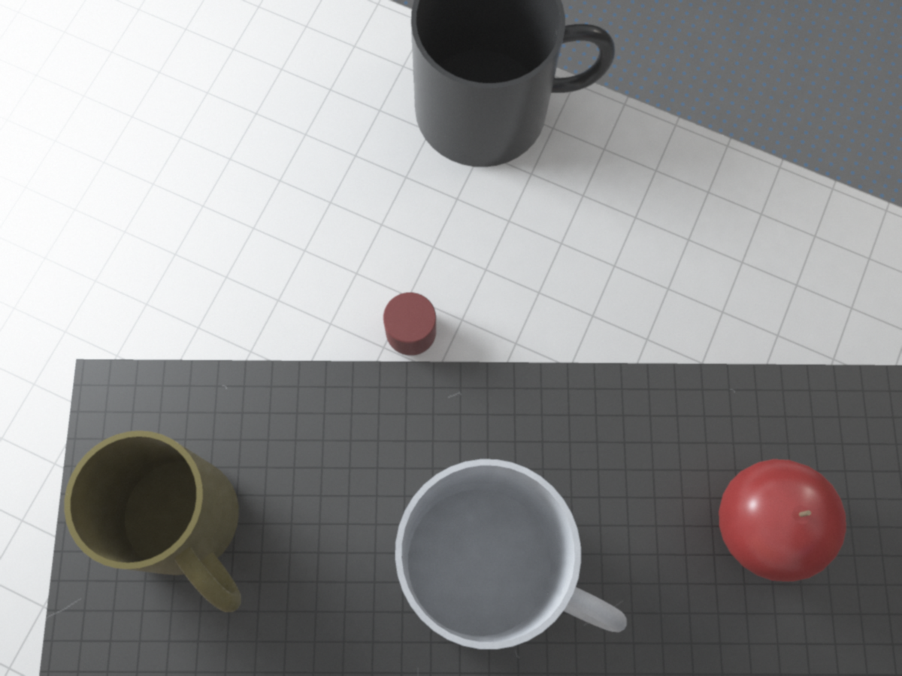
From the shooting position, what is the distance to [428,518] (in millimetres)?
564

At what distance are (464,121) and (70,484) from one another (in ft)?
0.995

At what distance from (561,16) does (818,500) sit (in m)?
0.308

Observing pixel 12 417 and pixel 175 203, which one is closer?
pixel 12 417

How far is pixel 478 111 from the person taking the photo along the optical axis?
0.562m

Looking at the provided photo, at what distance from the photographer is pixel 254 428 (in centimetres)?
58.1

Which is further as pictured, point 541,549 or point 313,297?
point 313,297

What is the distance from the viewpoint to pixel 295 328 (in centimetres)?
60.0

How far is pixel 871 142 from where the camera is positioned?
1696mm

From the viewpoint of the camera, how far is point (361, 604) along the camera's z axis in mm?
554

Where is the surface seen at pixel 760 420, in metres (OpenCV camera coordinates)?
(0.192, 0.051, 0.587)

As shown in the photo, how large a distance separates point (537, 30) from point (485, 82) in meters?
0.058

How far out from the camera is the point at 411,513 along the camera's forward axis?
0.470m

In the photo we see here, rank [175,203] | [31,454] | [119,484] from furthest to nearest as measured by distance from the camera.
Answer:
[175,203], [31,454], [119,484]

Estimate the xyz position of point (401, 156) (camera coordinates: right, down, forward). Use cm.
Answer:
(-3.3, -12.1, 63.4)

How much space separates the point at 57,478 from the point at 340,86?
313 millimetres

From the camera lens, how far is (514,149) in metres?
0.620
